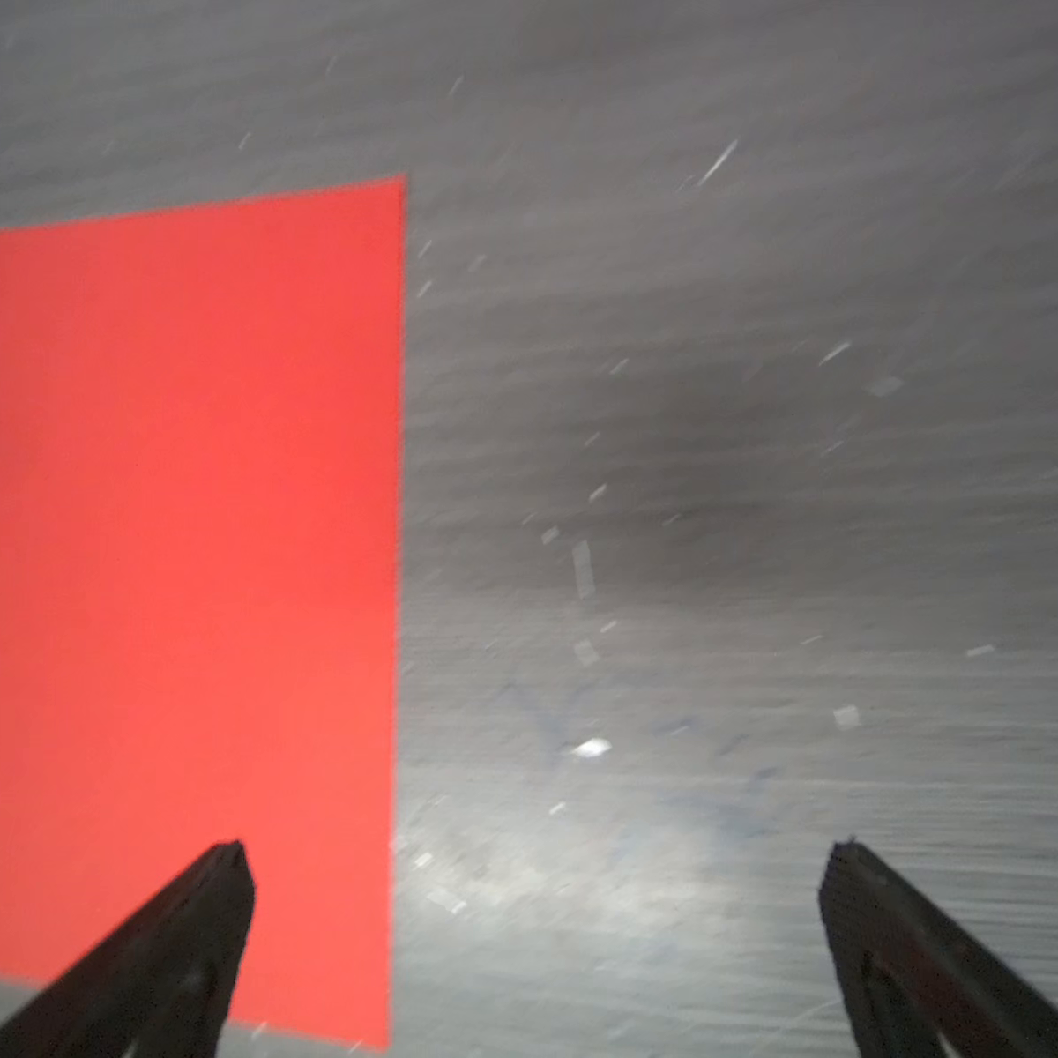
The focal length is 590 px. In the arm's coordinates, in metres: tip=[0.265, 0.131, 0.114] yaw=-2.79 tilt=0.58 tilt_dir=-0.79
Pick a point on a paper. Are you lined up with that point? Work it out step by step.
Paper: pixel (175, 597)
Spot straight below the gripper: (635, 716)
Gap right in the image: about -0.181 m
Gap up in the image: about 0.033 m
Image right, in the arm's axes = (cos(yaw), sin(yaw)) = (cos(-2.79), sin(-2.79)) = (-0.939, -0.344)
Image up, in the arm's axes = (-sin(yaw), cos(yaw)) = (0.344, -0.939)
Move = gap right * image right + gap up * image up = -0.181 * (-0.939, -0.344) + 0.033 * (0.344, -0.939) = (0.181, 0.031) m
Target = tip + move = (0.265, 0.131) + (0.181, 0.031) = (0.446, 0.162) m
Length of the move = sqrt(0.181^2 + 0.031^2) = 0.184 m
Lined up (within 0.02 m)? 0.184 >= 0.02, so no
